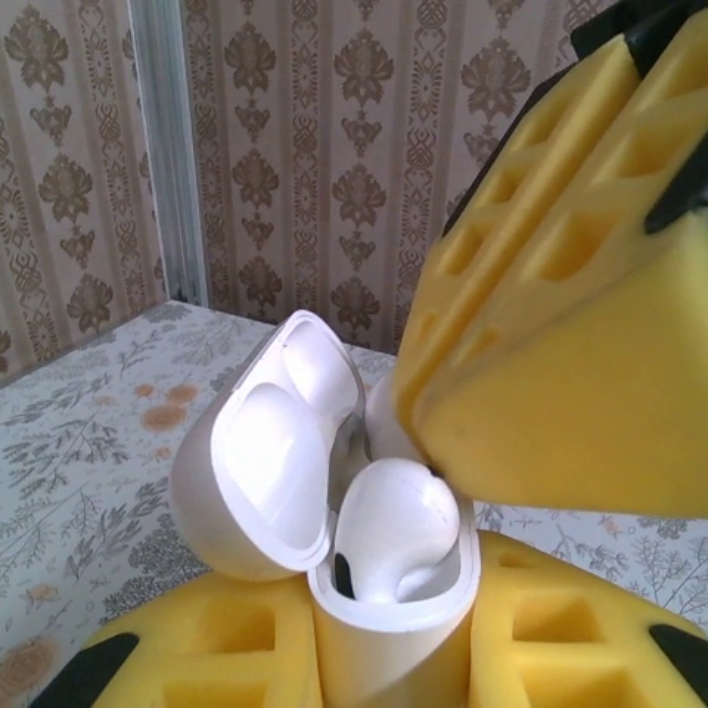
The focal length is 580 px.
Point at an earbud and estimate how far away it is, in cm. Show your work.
Location: (397, 522)
Opposite edges: (336, 523), (456, 540)
Size in the image = √((456 − 336)² + (540 − 523)²) = 121 px
True size ≈ 1.4 cm
Depth = focal length × true size / size in the image = 580 × 1.4 / 121 = 6.7 cm
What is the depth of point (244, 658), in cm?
5.8
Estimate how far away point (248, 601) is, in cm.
6.7
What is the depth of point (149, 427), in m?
0.521
